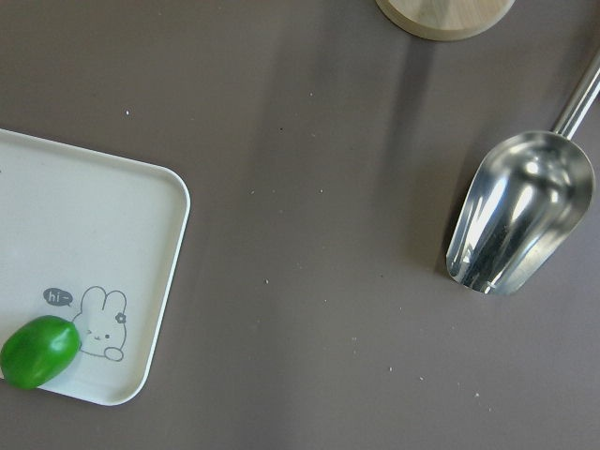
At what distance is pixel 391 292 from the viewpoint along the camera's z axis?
40.0cm

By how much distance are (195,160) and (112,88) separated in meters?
0.109

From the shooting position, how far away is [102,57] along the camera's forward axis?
0.423 metres

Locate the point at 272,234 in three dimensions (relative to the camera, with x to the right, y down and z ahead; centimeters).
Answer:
(-2.7, 1.1, 40.7)

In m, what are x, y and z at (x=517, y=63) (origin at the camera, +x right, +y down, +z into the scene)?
(0.205, -0.153, 0.411)

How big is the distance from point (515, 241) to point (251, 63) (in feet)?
0.960

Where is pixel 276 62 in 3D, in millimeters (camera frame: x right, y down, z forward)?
(-24, -156, 418)

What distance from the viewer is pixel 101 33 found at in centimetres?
42.5

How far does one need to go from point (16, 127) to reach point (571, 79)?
535 mm

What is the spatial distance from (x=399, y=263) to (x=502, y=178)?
11.6 cm

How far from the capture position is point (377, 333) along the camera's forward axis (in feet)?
1.306

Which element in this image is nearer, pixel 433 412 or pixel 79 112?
pixel 433 412

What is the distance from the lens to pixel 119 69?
0.422 metres

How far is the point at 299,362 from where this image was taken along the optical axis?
0.398 metres

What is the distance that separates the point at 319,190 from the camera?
408mm

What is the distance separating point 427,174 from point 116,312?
317mm

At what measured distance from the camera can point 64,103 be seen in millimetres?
421

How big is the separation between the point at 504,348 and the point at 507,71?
0.259m

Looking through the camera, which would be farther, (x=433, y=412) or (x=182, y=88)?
(x=182, y=88)

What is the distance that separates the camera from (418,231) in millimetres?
403
